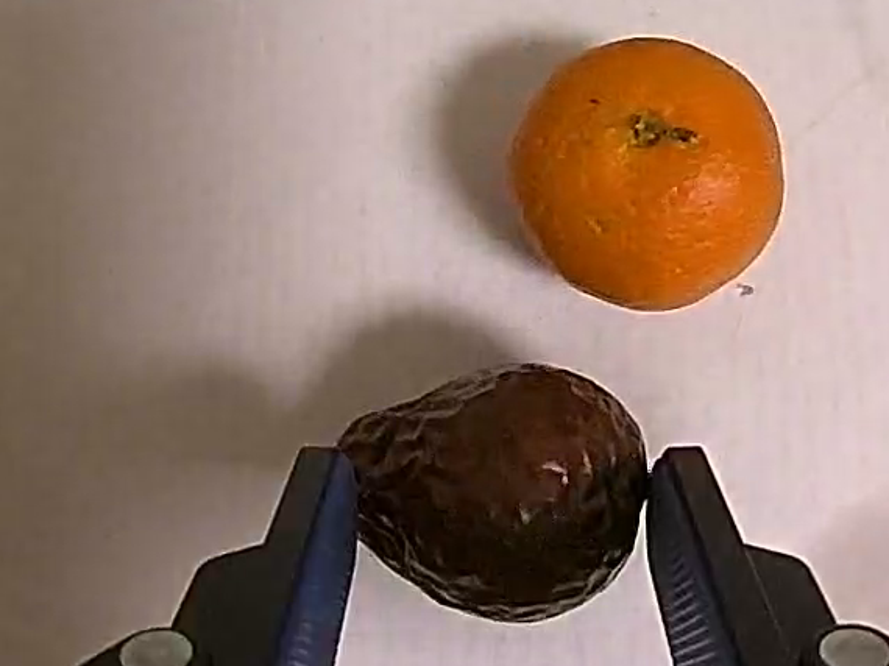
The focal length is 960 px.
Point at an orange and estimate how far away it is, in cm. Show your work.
Position in the image: (648, 153)
Edges: (578, 56), (719, 286)
Apparent span = sqrt((719 - 578)^2 + (286 - 56)^2) = 270 px
True span ≈ 3.7 cm
Depth = focal length * true span / apparent span = 960 * 3.7 / 270 = 13.2 cm
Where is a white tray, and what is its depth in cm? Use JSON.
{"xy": [162, 5], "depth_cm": 16.8}
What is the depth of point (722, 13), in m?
0.159
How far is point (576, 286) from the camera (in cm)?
13.5
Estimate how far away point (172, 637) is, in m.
0.078
